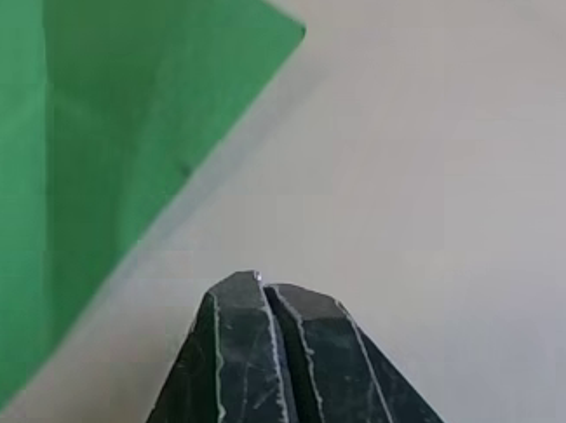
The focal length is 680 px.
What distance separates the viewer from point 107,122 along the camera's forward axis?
0.13 meters

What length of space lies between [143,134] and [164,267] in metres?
0.03

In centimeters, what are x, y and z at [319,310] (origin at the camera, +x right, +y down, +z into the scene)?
(0.4, 1.1, 7.9)

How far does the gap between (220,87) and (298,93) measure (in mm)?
15

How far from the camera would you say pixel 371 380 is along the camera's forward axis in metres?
0.07

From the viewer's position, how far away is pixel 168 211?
12.1 centimetres

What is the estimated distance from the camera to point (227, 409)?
2.49 inches

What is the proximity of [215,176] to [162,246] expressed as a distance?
0.02 m

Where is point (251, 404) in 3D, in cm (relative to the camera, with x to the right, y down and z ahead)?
(-0.3, 1.8, 6.4)

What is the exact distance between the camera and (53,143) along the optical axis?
124mm

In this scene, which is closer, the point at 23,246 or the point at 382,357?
the point at 382,357

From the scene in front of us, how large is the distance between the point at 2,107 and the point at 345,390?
92 mm

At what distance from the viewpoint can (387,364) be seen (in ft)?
0.24

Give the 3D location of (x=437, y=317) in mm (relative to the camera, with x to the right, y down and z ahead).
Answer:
(27, 18, 121)

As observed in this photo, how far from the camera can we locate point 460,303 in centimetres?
12.3

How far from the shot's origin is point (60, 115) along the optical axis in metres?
0.13

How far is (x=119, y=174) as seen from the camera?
0.396 feet

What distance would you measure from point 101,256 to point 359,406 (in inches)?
2.46

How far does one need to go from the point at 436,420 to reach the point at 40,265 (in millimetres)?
73
